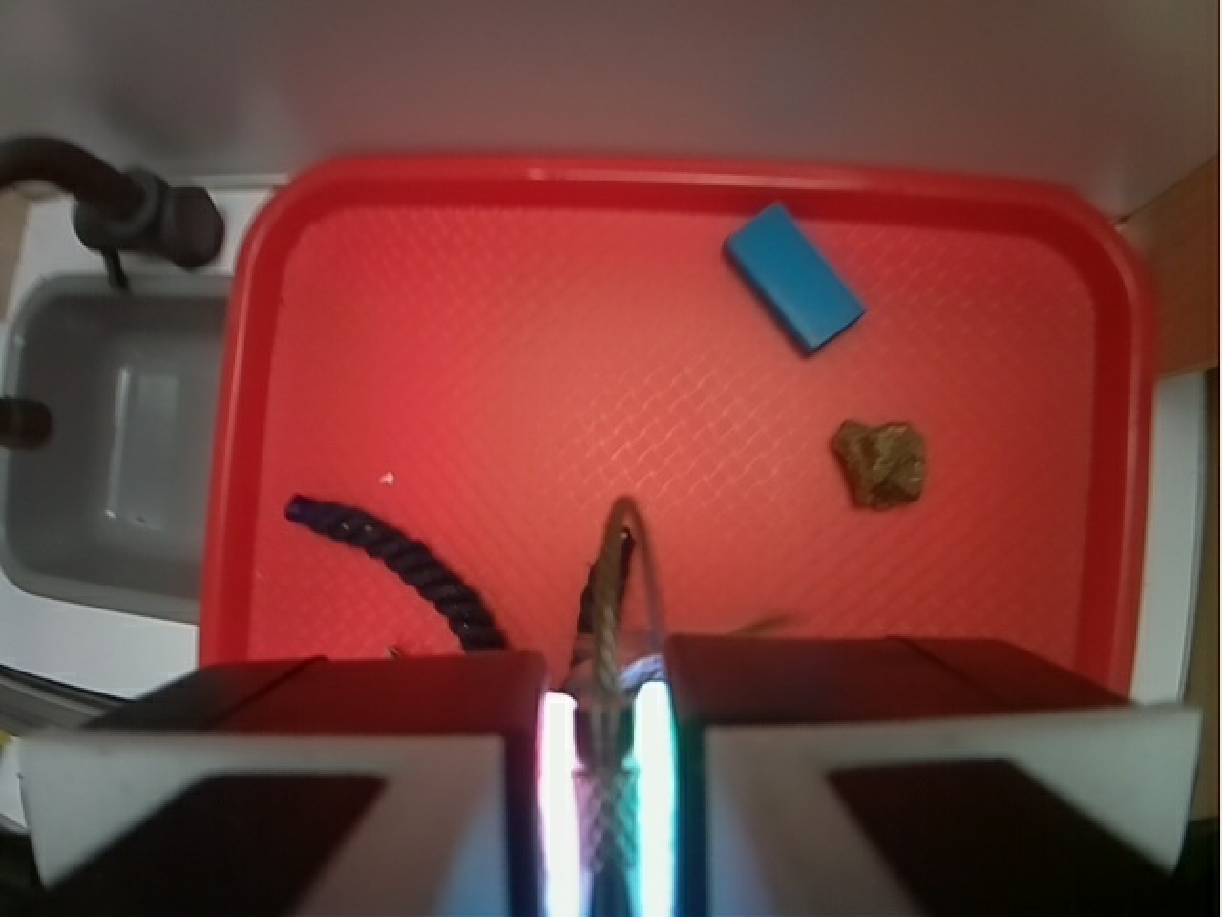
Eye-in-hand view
(1) What is the maximum extent of the blue block at (770, 249)?
Solution: 0.060 meters
(2) width of the blue block at (770, 249)?
Solution: 0.030 meters
